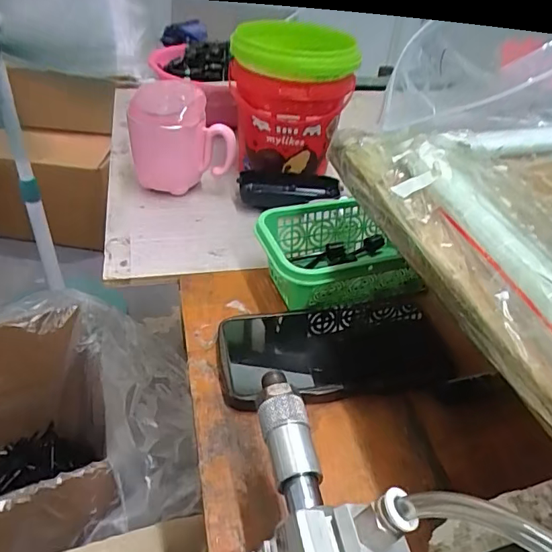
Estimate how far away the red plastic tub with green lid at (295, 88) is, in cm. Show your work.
Edge pixels: (296, 21), (296, 173)
Physical size ≈ 17.2 cm
Size in the image = 173 - 21 = 152 px
Focal length ≈ 480 px
Depth = focal length * physical size / size in the image = 480 * 17.2 / 152 = 54.3 cm
